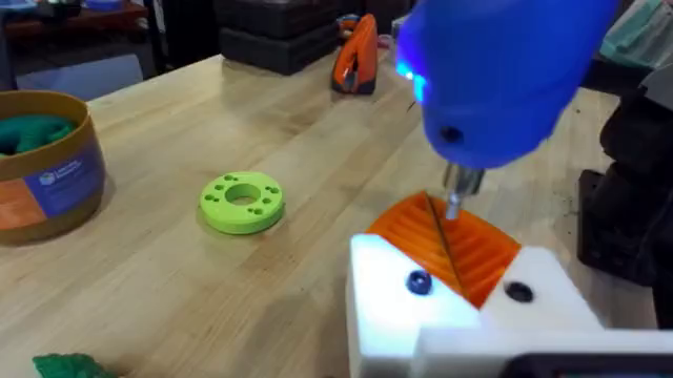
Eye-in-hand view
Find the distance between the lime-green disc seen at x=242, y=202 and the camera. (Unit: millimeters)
About 432 mm
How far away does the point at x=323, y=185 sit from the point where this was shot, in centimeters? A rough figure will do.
About 47 cm
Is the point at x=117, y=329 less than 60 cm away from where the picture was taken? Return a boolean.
True
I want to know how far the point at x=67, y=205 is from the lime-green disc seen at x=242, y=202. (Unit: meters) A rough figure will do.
About 0.16 m
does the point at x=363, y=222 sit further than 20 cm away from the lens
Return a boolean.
True
